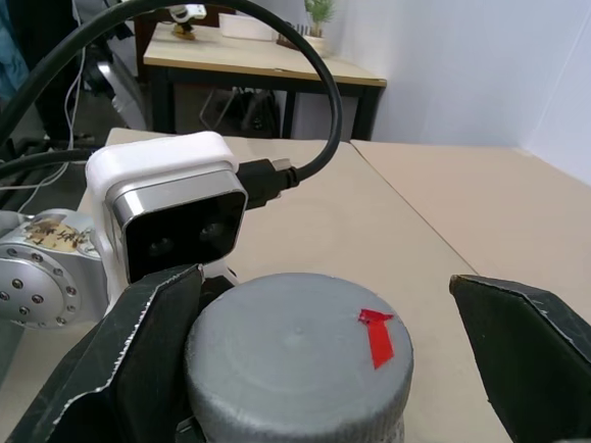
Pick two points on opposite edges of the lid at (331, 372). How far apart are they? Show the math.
Actual size ≈ 4.5 cm
Edges: (185, 354), (411, 382)
Size in the image = √((411 − 185)² + (382 − 354)²) = 228 px
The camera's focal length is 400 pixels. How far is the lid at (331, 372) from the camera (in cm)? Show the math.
Distance from the camera = focal length × actual size ÷ size in the image = 400 × 4.5 ÷ 228 = 7.9 cm
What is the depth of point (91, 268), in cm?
19.6
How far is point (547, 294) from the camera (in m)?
0.074
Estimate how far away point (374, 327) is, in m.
0.086
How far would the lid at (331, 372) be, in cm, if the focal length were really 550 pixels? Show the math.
Distance from the camera = focal length × actual size ÷ size in the image = 550 × 4.5 ÷ 228 = 10.9 cm
